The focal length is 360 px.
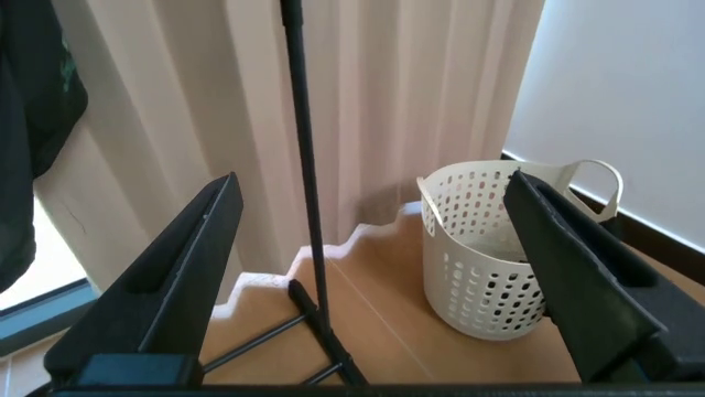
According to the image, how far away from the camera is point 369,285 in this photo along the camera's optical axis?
1060 mm

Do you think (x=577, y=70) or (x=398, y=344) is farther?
(x=577, y=70)

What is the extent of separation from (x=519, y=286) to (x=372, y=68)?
604mm

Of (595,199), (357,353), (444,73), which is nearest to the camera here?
(357,353)

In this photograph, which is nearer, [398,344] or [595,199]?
[398,344]

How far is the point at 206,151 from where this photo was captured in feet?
2.658

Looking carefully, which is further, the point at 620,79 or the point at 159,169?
the point at 620,79

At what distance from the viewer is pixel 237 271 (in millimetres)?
1030

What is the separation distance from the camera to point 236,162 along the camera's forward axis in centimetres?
82.2

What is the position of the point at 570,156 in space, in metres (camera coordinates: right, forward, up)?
(0.754, 1.231, 0.146)

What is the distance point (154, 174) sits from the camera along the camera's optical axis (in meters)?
0.706

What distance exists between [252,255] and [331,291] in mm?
246

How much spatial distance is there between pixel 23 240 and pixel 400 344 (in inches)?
31.11

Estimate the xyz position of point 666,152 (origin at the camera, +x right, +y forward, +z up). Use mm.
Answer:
(892, 1009, 129)

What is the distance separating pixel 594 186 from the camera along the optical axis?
1.203 metres

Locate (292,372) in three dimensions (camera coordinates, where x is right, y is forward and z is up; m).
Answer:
(-0.137, 0.857, -0.414)

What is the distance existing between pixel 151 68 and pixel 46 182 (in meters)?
0.257

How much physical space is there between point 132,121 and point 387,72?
580 mm

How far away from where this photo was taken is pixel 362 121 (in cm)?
98.8

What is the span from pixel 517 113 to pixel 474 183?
50.1cm

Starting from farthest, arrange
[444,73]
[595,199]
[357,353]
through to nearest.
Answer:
[595,199]
[444,73]
[357,353]

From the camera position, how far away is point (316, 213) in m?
0.651

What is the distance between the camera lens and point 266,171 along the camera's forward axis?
32.99 inches
